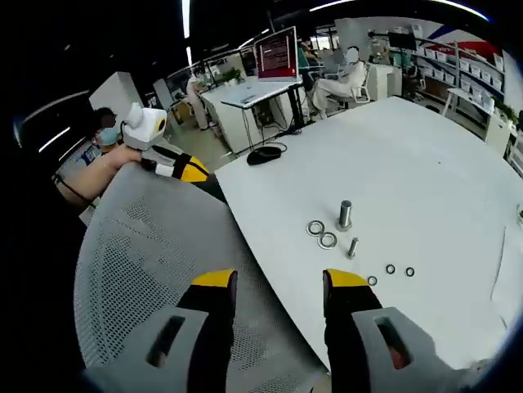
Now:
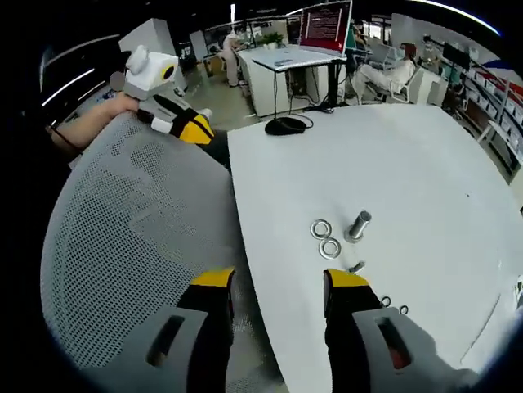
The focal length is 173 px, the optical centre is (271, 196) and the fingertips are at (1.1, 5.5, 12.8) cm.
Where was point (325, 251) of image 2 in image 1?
[324, 243]
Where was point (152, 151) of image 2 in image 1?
[159, 194]
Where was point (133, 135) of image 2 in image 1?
[140, 182]
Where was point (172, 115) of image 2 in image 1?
[172, 161]
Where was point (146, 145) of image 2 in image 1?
[152, 189]
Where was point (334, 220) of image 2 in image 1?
[325, 218]
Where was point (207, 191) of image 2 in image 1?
[212, 223]
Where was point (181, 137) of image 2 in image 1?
[182, 178]
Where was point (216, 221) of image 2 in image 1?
[226, 245]
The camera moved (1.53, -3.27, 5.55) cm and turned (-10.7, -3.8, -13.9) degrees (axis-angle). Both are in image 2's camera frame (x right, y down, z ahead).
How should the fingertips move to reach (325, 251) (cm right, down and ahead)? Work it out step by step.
In image 1: (324, 243)
Lens distortion: small
Without the rotation = (324, 243) rotated by (10.7, 3.8, 13.9) degrees = (326, 223)
Disparity in y = 223 - 251 = -28 px
Pixels from centre = 223 - 196 = 27 px
Depth = (focal length * move down - pixels from centre * move ahead) / disparity = (173 * (-3.27) - 27 * 5.55) / (-28) = (-565.71 - 149.85) / (-28) = -715.56 / (-28) = 25.6 cm
Right of the camera ≈ 8.7 cm
Down from the camera ≈ 8.7 cm
Offset = (right, down, depth) - fingertips = (8.7, 8.7, 25.6) - (1.1, 5.5, 12.8) = (7.6, 3.2, 12.8) cm
If I closed now, would that point be between the fingertips? no
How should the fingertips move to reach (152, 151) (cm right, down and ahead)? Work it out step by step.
In image 1: (159, 194)
Lens distortion: too large to triangulate
Depth ≈ 21.7 cm
Right of the camera ≈ -18.6 cm
Down from the camera ≈ -7.0 cm
Offset = (right, down, depth) - fingertips = (-18.6, -7.0, 21.7) - (1.1, 5.5, 12.8) = (-19.7, -12.5, 8.9) cm
If I closed now, would that point be between the fingertips? no
